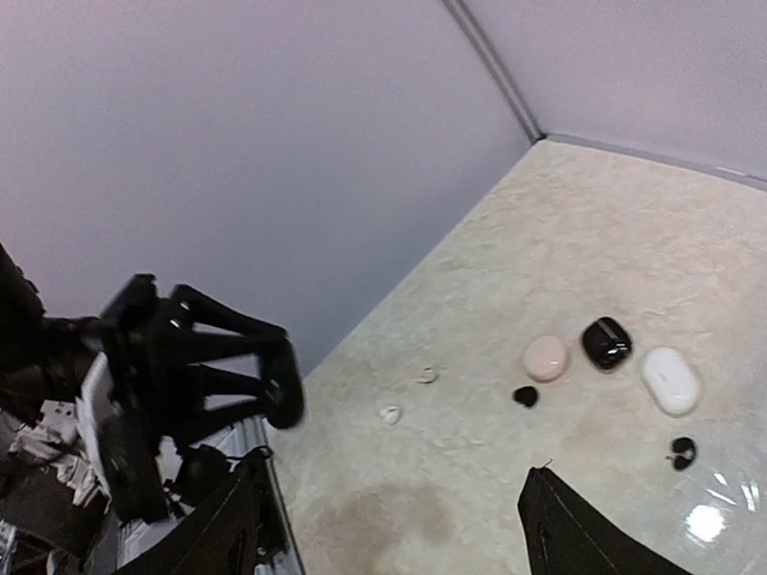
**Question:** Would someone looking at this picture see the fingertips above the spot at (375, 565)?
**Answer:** Yes

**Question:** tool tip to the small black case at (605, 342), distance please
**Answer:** Around 13.1 in

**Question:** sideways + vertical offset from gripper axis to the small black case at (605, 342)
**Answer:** Right by 8.3 in, down by 4.3 in

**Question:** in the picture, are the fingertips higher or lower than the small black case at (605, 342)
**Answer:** Lower

